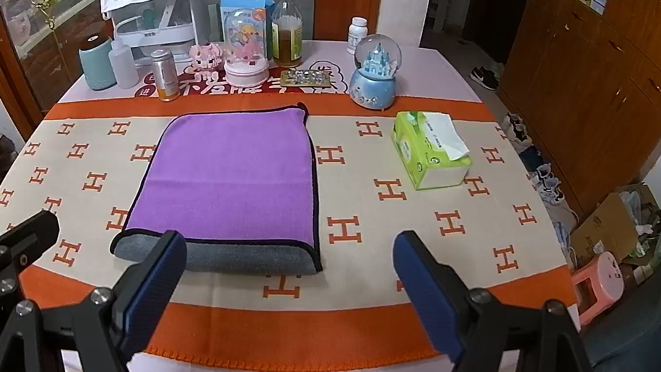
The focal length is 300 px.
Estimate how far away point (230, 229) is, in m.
0.41
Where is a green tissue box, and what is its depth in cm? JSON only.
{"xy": [425, 140], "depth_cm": 45.4}
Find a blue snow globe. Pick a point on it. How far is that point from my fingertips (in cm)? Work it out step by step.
Where the fingertips would meet: pixel (292, 233), depth ≈ 12.9 cm
Blue snow globe: pixel (376, 56), depth ≈ 56.0 cm
Ahead = object depth - fingertip depth = 56.0 - 12.9 = 43.1 cm
Right of the fingertips ≈ 17.3 cm
Down from the fingertips ≈ -22.5 cm
Total distance = √(ahead² + right² + down²) = √(43.1² + 17.3² + (-22.5)²) = 51.6 cm
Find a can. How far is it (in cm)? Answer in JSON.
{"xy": [165, 72], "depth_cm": 58.9}
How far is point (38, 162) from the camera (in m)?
0.49
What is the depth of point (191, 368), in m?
0.27
